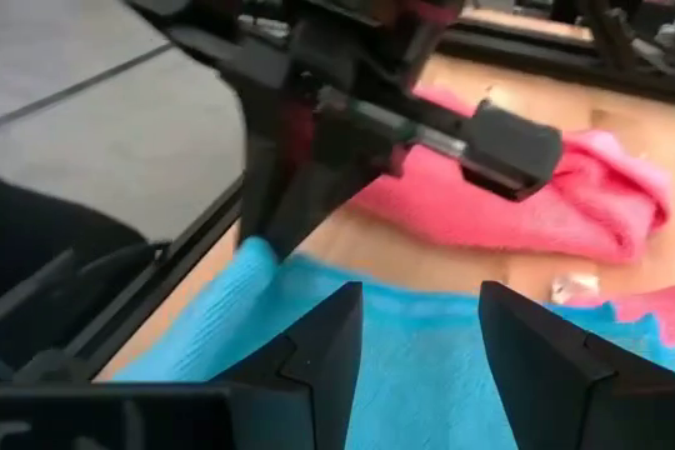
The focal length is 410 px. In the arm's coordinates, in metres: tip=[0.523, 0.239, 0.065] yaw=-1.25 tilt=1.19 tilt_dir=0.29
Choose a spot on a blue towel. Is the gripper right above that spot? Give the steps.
Blue towel: at (426, 400)
Where the gripper would land: (403, 411)
Error right in the picture ~ 0.009 m
Error up in the picture ~ 0.005 m
Picture right, in the arm's axes = (cos(yaw), sin(yaw)) = (cos(-1.25), sin(-1.25)) = (0.315, -0.949)
Picture up, in the arm's axes = (-sin(yaw), cos(yaw)) = (0.949, 0.315)
Move = error right * picture right + error up * picture up = 0.009 * (0.315, -0.949) + 0.005 * (0.949, 0.315) = (0.008, -0.007) m
Target = tip + move = (0.523, 0.239) + (0.008, -0.007) = (0.531, 0.232) m
Length of the move = sqrt(0.008**2 + (-0.007)**2) = 0.011 m
Lined up (within 0.02 m)? 0.011 < 0.02, so yes
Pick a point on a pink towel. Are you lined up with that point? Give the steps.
Pink towel: at (590, 218)
Where the gripper would land: (403, 411)
Error right in the picture ~ 0.106 m
Error up in the picture ~ 0.103 m
Picture right, in the arm's axes = (cos(yaw), sin(yaw)) = (cos(-1.25), sin(-1.25)) = (0.315, -0.949)
Picture up, in the arm's axes = (-sin(yaw), cos(yaw)) = (0.949, 0.315)
Move = error right * picture right + error up * picture up = 0.106 * (0.315, -0.949) + 0.103 * (0.949, 0.315) = (0.131, -0.068) m
Target = tip + move = (0.523, 0.239) + (0.131, -0.068) = (0.654, 0.171) m
Length of the move = sqrt(0.131**2 + (-0.068)**2) = 0.148 m
Lined up (within 0.02 m)? 0.148 >= 0.02, so no
